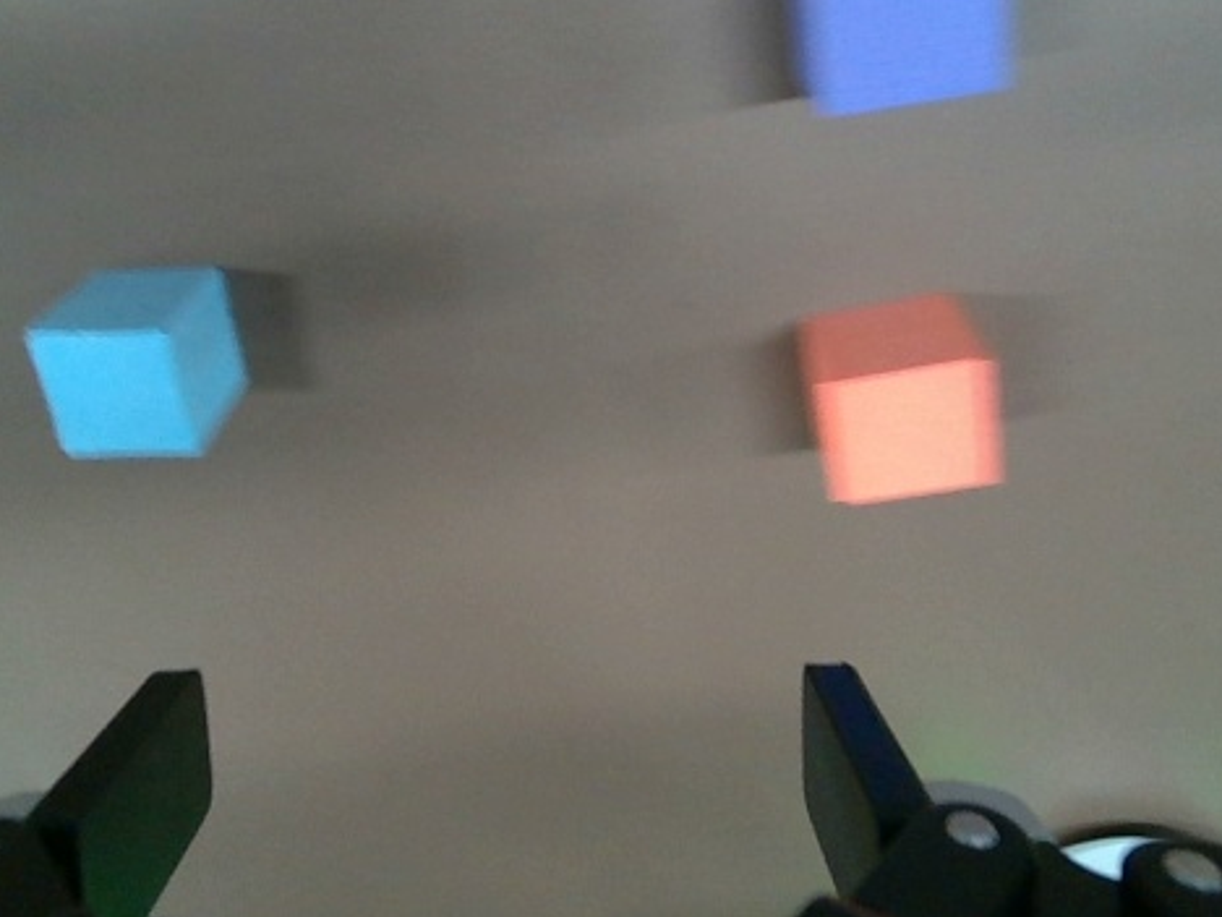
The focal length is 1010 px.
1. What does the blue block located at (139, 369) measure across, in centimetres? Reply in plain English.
A gripper closing on the blue block located at (139, 369) needs an opening of about 8.5 centimetres.
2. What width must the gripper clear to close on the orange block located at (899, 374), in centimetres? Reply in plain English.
Measured across, the orange block located at (899, 374) comes to 7.2 centimetres.
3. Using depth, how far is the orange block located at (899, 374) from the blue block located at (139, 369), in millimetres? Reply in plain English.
As the crow flies, the orange block located at (899, 374) to the blue block located at (139, 369) is 302 millimetres.
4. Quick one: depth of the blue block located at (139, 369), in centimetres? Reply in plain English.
The blue block located at (139, 369) has a depth from the camera of 40.6 centimetres.
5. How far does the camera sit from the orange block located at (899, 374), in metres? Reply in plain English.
From the lens, the orange block located at (899, 374) is about 0.394 metres away.
